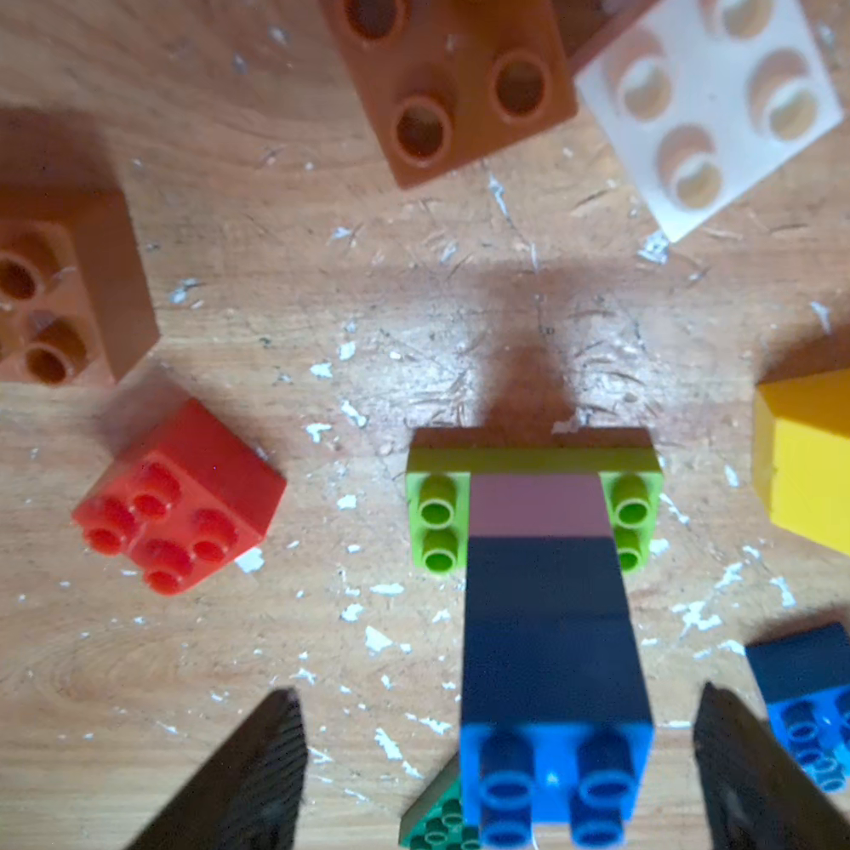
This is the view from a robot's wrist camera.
Input: sideways and vertical correction to aim the gripper at the white brick? Answer in a sentence.
Output: The offset is 3.3 centimetres to the right and 8.9 centimetres up.
Input: how far till the fingertips are even with the white brick
Tell me briefly.
Output: Looks like 3.7 centimetres.
Input: how much left or right till im lined up with the lime plate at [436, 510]
Tell me briefly.
Output: Maybe 1.4 centimetres to the left.
Input: how far ahead of the gripper tips is the lime plate along its axis
Tell me briefly.
Output: About 5.1 centimetres.
